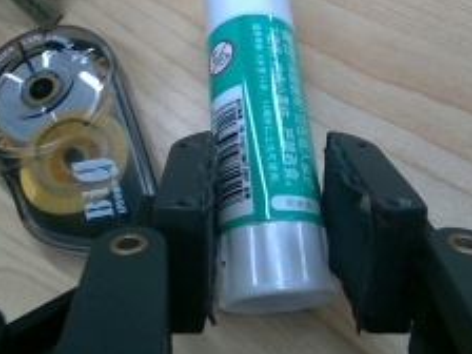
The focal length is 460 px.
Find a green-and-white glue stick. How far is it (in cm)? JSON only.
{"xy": [258, 102], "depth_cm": 9.6}
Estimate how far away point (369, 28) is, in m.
0.143
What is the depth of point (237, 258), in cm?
8.4
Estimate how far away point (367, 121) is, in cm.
12.8
